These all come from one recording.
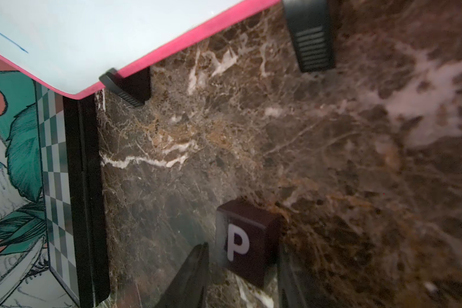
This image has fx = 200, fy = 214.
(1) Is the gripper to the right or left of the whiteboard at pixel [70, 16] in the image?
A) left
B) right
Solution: B
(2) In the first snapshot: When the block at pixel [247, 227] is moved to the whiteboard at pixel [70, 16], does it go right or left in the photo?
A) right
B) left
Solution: B
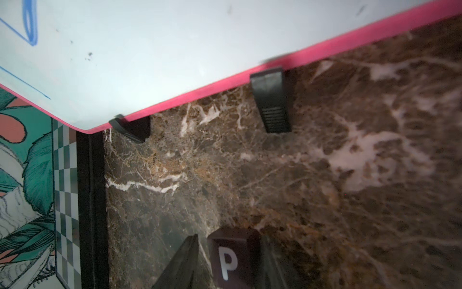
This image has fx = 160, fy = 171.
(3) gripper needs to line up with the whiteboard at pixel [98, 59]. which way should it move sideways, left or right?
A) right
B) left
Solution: B
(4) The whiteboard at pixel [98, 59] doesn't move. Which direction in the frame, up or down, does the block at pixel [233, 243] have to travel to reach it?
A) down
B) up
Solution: B
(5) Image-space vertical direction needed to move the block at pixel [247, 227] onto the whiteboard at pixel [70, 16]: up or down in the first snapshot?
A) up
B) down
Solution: A
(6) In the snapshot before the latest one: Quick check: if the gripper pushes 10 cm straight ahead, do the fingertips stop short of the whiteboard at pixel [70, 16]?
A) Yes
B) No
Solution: B
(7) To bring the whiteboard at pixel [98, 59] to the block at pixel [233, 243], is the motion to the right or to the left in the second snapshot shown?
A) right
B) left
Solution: A
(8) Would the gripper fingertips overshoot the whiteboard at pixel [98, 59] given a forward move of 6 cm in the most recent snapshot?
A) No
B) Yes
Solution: B
